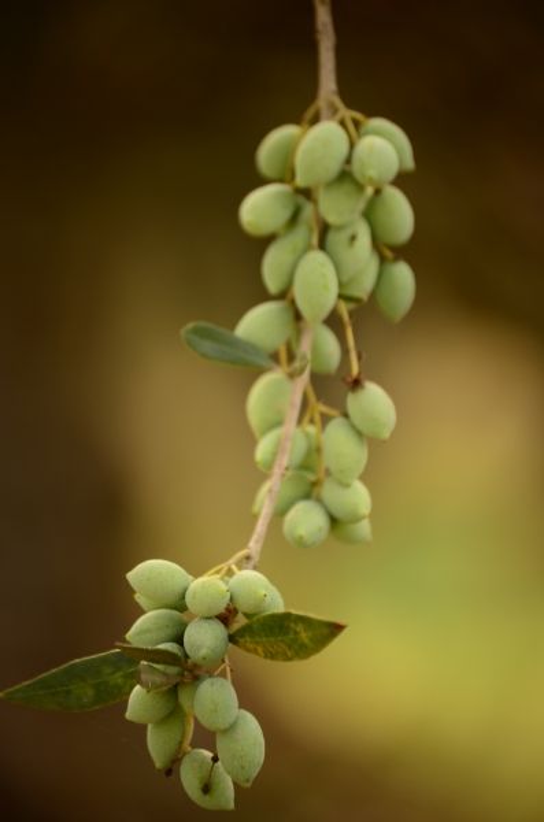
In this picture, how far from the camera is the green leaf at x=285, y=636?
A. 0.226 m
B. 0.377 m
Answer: B. 0.377 m
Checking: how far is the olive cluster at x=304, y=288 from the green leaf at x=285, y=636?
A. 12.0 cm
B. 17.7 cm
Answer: A. 12.0 cm
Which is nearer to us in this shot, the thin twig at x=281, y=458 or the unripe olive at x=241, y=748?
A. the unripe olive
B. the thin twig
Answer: A. the unripe olive
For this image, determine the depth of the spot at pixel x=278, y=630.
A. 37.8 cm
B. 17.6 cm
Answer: A. 37.8 cm
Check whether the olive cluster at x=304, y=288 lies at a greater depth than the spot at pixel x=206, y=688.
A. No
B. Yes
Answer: B. Yes
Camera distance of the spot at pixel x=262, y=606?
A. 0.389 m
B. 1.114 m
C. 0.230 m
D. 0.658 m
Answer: A. 0.389 m
